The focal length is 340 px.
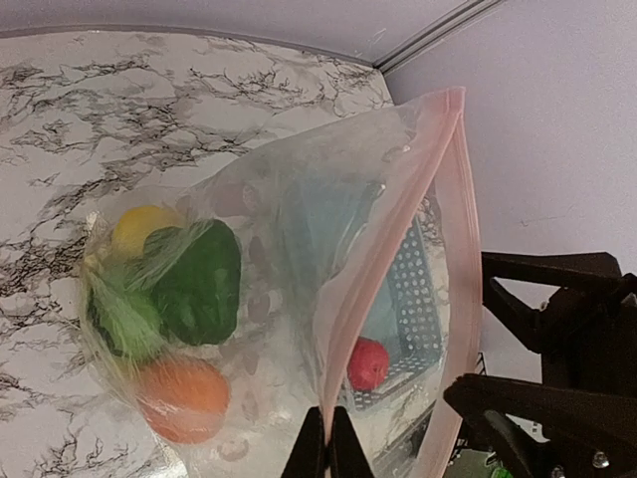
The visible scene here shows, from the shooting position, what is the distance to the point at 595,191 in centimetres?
47.2

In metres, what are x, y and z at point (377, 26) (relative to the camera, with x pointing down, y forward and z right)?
(-0.439, 0.571, 0.107)

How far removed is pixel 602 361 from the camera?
109 millimetres

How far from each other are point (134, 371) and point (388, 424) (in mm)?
410

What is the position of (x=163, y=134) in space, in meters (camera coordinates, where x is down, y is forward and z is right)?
(-0.133, 0.360, -0.195)

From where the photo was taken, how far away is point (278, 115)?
0.480 m

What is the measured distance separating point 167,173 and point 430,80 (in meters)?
0.599

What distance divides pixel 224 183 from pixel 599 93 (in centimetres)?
64.9

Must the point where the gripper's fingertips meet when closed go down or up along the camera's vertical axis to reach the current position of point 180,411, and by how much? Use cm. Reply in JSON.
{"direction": "down", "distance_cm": 7.2}

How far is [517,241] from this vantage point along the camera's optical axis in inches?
24.03

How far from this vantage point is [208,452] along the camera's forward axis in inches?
11.86

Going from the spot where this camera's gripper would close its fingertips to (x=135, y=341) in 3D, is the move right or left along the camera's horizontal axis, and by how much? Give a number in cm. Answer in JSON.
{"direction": "left", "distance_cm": 14.1}

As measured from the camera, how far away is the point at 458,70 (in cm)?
61.6

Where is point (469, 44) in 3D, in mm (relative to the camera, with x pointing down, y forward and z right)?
(-426, 580, 307)

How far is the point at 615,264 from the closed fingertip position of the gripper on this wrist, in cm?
14.8

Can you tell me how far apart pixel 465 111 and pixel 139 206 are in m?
0.634

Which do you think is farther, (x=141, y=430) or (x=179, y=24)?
(x=179, y=24)

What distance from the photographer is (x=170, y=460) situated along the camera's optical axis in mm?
281

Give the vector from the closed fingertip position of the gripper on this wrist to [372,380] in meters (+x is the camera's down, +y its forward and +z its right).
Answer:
(0.119, 0.308, 0.060)

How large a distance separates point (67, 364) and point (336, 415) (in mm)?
306

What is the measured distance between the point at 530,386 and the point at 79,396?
35.6 centimetres

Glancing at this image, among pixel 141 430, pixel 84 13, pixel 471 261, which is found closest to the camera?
pixel 471 261

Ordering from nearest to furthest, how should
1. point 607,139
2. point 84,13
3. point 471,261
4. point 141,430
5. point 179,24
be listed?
point 471,261 < point 141,430 < point 84,13 < point 179,24 < point 607,139

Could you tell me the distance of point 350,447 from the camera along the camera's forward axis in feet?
0.226

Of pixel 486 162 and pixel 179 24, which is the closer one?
pixel 179 24

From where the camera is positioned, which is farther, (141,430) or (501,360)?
(501,360)

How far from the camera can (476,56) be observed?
1.900ft
